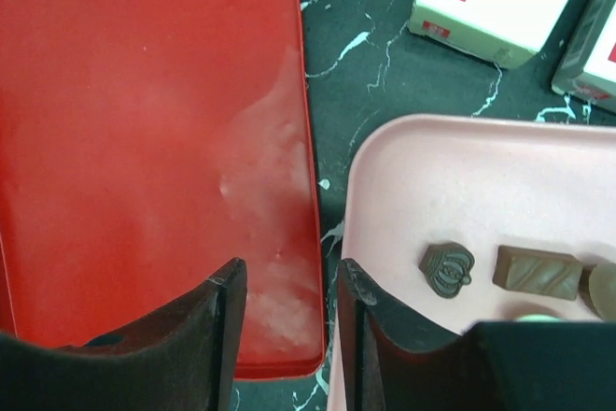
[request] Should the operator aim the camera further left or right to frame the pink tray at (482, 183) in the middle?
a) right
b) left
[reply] a
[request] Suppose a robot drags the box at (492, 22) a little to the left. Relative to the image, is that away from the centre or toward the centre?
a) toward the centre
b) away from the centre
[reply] a
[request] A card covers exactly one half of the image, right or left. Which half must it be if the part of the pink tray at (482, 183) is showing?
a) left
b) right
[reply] a
